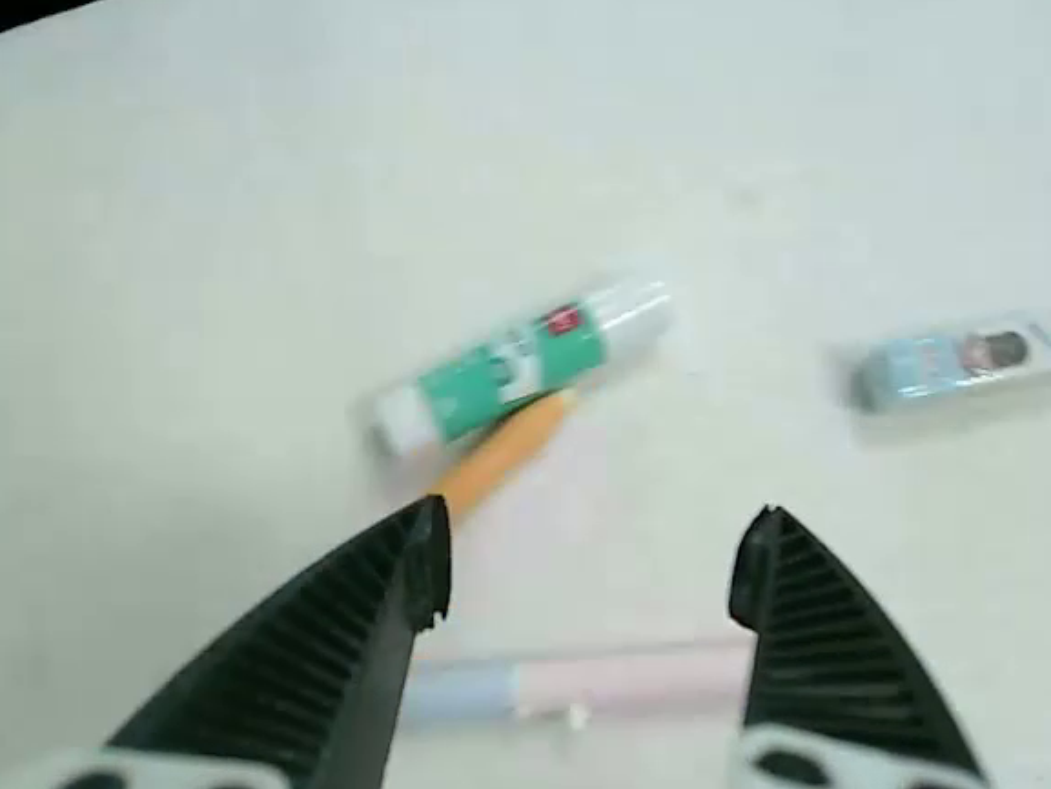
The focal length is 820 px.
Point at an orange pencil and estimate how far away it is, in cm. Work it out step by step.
Pixel: (499, 454)
Opposite edges: (491, 434), (521, 467)
Apparent span = √((521 − 491)² + (467 − 434)²) = 45 px
True span ≈ 1.3 cm
Depth = focal length × true span / apparent span = 820 × 1.3 / 45 = 23.7 cm
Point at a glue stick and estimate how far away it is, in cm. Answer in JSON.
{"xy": [518, 370], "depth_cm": 22.7}
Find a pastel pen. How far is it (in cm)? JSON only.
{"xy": [581, 684], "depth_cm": 21.5}
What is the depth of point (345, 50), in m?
0.281
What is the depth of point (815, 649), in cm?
9.6
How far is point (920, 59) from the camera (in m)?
0.273
